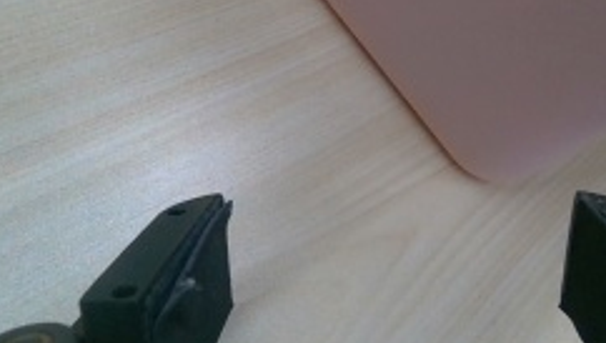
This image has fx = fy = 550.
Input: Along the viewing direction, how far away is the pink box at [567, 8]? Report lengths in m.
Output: That's 0.138 m.
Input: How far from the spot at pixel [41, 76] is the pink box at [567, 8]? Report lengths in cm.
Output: Around 14.4 cm.
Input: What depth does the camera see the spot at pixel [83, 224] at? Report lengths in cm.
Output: The depth is 14.6 cm.
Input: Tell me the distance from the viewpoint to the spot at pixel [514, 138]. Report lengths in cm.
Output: Approximately 17.0 cm.
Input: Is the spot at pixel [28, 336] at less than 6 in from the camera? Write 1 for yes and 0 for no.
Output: 1
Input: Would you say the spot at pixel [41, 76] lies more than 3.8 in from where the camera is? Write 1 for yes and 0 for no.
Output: 1
